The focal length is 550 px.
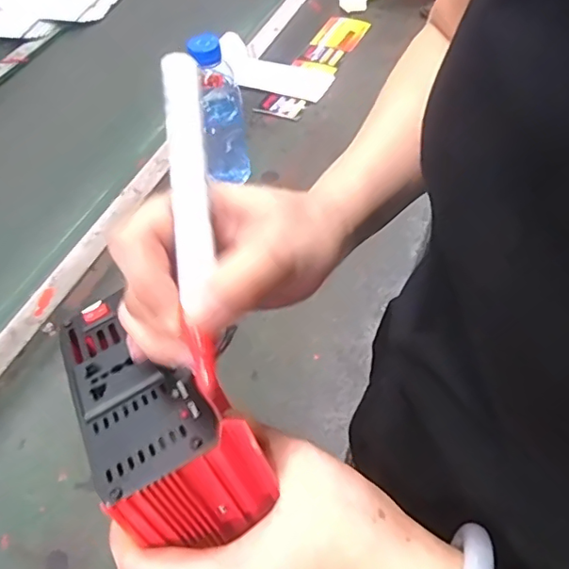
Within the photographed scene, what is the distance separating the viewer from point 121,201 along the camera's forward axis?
76.8 cm

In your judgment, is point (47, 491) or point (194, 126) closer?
point (194, 126)

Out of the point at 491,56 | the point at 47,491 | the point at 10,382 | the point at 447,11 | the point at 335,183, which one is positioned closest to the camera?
the point at 491,56

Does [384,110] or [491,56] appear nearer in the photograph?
[491,56]

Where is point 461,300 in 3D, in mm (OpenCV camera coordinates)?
(67, 6, 208)

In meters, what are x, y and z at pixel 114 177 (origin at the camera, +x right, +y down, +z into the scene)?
(-0.310, -0.195, 0.998)

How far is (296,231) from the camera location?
0.783ft

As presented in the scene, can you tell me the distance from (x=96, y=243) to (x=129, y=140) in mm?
341

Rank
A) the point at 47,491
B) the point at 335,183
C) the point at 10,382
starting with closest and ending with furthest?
1. the point at 335,183
2. the point at 47,491
3. the point at 10,382

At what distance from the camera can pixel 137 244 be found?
20.7 centimetres

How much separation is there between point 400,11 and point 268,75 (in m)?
0.32

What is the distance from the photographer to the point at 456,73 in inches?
9.27

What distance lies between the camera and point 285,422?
0.56 meters

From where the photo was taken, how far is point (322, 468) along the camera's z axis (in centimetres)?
24.4

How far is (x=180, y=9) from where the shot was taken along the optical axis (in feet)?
3.93

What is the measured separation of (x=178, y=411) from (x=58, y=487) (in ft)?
1.17

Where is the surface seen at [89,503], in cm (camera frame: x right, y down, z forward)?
(-18.6, 20.9, 52.2)

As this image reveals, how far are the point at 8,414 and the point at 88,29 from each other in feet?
2.69

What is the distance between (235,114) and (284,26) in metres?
0.42

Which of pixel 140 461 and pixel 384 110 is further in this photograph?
pixel 384 110

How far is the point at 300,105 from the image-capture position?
0.90 m

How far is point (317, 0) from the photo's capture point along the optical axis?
44.00 inches

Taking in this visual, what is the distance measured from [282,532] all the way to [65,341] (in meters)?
0.17
